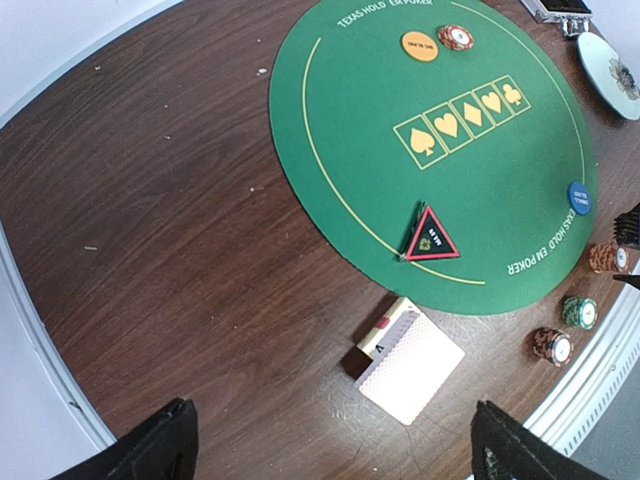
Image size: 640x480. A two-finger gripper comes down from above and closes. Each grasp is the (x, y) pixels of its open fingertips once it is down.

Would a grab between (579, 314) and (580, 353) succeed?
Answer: No

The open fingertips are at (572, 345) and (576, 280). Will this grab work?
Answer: Yes

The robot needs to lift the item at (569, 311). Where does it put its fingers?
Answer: [[573, 335], [576, 290]]

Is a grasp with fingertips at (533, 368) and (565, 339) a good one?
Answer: Yes

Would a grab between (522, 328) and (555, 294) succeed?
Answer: No

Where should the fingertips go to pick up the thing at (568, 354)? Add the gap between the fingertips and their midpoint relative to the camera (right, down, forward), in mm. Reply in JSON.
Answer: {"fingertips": [[542, 371], [552, 320]], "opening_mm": 64, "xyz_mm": [269, 117, 342]}

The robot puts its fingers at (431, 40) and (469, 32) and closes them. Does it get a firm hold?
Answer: Yes

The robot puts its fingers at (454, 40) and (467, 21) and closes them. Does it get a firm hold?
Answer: No

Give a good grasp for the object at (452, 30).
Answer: [[434, 26], [473, 54]]

